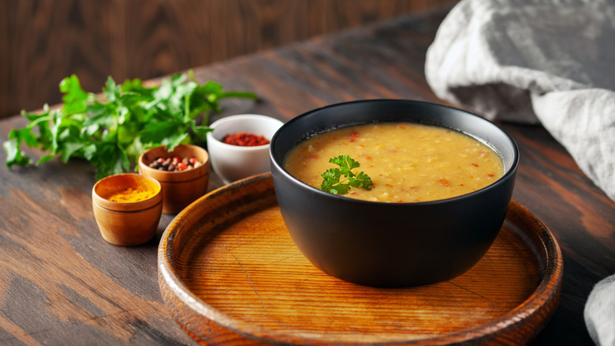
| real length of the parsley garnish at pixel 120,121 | 21.1 centimeters |
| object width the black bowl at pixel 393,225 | 14.4 centimeters |
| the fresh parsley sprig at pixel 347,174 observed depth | 64.8 centimeters |
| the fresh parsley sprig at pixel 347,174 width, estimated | 2.9 centimeters |
